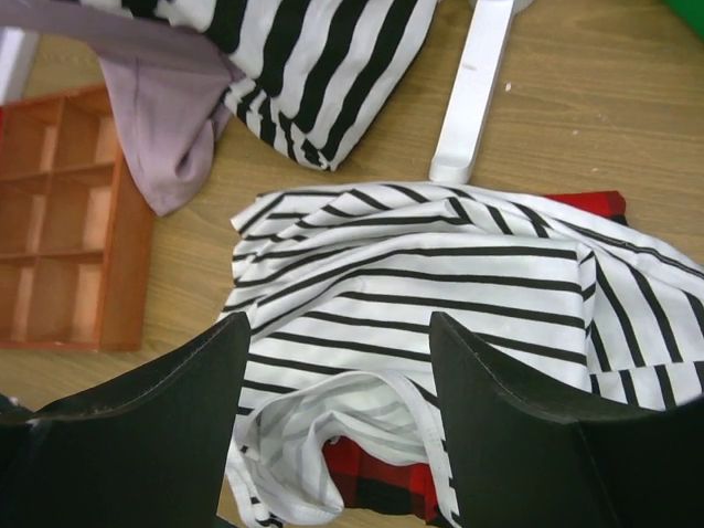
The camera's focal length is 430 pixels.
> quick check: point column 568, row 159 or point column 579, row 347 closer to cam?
point column 579, row 347
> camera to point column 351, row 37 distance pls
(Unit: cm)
28.2
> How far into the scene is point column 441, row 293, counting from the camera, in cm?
27.7
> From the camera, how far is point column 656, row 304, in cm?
24.3
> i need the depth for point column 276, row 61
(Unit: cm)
26.1
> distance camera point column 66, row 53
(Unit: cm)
52.7
